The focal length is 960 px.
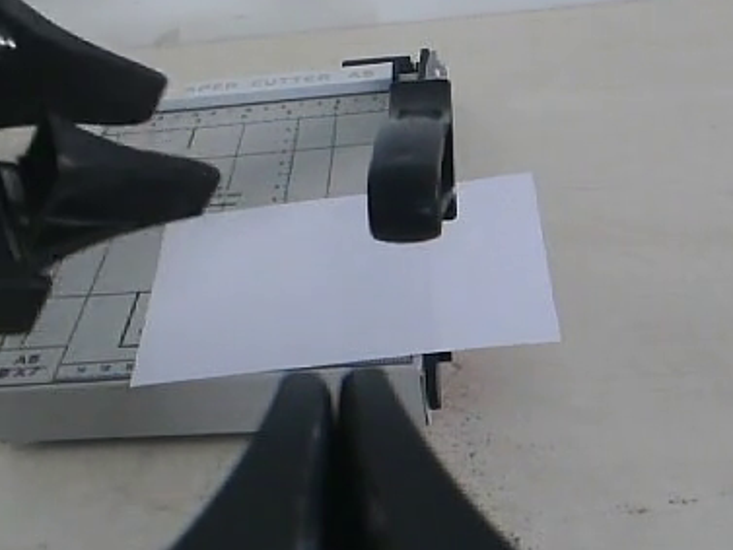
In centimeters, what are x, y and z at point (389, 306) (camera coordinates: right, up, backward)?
(0.9, -1.2, -38.2)

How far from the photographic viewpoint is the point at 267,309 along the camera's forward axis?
391mm

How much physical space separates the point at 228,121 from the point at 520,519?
264 millimetres

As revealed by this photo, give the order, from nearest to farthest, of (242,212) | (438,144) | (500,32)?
(438,144) < (242,212) < (500,32)

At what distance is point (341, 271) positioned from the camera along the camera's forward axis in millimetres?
402

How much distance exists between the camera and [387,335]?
37.0 centimetres

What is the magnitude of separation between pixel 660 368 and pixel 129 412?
0.211m

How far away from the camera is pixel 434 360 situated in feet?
1.196

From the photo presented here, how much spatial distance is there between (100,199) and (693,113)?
1.147ft

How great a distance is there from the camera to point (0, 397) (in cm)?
37.9

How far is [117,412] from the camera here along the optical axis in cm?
38.2

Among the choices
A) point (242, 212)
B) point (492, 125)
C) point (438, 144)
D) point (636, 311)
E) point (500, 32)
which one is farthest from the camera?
point (500, 32)

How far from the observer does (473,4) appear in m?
0.639

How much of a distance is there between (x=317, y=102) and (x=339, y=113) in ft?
0.060

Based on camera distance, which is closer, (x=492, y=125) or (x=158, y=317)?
(x=158, y=317)

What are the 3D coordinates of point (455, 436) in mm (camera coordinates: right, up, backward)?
(34, -62, -379)

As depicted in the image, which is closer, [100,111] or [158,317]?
[100,111]

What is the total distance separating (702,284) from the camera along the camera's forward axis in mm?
423

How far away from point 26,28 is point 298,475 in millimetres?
267

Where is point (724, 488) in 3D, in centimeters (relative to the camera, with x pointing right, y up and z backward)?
(12.4, -7.3, -34.8)

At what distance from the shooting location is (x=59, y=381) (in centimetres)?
37.6

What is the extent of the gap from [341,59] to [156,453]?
323 mm

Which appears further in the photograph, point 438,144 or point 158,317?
point 158,317
